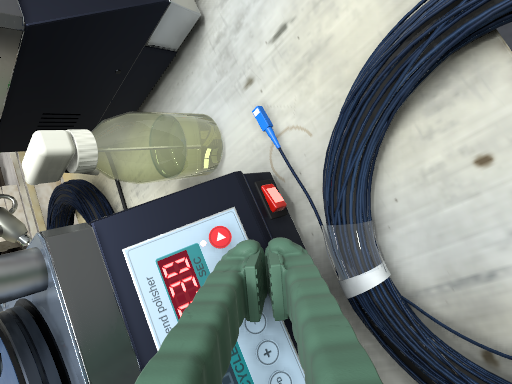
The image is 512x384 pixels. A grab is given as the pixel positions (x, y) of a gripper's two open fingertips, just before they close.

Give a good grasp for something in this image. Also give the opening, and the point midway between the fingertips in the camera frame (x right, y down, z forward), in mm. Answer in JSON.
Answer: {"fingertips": [[252, 143], [284, 101]], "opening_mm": 53, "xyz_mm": [11, -62, 317]}

